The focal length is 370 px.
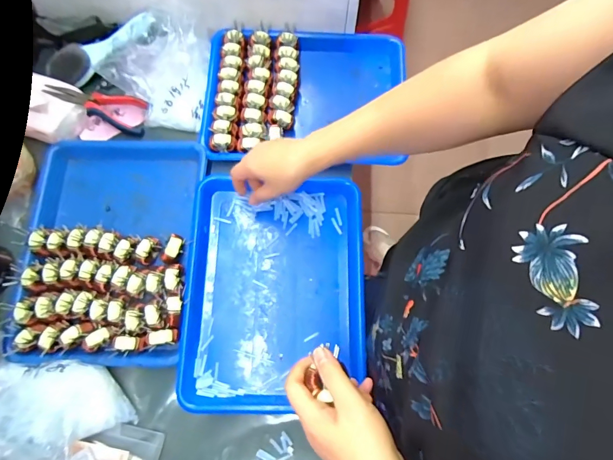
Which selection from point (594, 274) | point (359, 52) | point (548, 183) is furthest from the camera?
point (359, 52)

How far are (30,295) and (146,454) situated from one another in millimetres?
262

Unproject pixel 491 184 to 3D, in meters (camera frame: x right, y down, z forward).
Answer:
(0.118, -0.029, 0.236)

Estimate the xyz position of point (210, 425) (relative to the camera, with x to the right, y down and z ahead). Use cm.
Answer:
(-13.7, 27.8, 52.4)

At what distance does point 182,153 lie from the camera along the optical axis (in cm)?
58.7

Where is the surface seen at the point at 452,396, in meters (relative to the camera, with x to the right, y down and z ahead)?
(0.083, 0.095, 0.209)

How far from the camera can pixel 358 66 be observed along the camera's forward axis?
65.3 cm

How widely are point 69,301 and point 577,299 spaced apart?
55.2 centimetres

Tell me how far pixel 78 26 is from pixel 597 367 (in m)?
0.786

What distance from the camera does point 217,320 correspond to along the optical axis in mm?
526

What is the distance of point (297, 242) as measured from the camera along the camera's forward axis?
0.565 metres

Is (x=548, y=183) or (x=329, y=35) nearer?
(x=548, y=183)

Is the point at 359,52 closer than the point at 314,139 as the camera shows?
No

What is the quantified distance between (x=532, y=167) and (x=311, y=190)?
15.41 inches

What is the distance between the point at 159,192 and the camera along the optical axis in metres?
0.587

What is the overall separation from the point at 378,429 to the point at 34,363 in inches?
17.55

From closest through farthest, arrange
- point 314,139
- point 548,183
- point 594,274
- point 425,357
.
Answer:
point 594,274, point 548,183, point 425,357, point 314,139

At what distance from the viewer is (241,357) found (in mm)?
514

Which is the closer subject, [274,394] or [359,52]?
[274,394]

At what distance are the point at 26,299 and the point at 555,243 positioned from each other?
586mm

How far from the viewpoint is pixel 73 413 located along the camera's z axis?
448 mm

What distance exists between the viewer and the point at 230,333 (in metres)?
0.522

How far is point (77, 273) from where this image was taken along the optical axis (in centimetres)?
50.1
